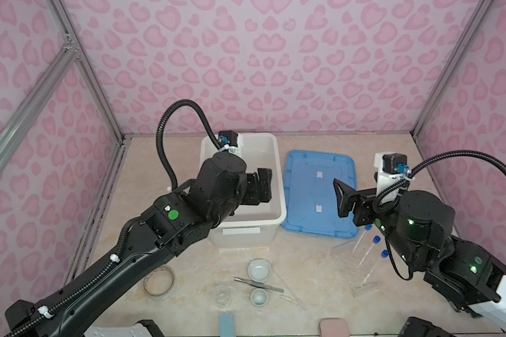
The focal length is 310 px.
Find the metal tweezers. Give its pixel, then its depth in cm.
(256, 283), 85.8 cm
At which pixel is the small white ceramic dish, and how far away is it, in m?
(259, 297), 0.832 m
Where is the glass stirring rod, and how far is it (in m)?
(279, 276), 0.880 m
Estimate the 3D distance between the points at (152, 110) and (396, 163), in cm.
91.7
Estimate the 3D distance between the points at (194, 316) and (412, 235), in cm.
59.9
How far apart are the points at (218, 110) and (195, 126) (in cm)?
12.8
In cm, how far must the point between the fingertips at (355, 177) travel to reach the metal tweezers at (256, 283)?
41.9
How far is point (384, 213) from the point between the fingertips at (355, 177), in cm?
12.6
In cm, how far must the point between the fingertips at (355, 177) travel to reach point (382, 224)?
13.8
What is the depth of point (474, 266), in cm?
44.3
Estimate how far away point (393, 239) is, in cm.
51.5
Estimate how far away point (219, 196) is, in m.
0.493
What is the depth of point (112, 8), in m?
0.897
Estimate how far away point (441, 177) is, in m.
1.128
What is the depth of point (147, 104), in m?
1.154
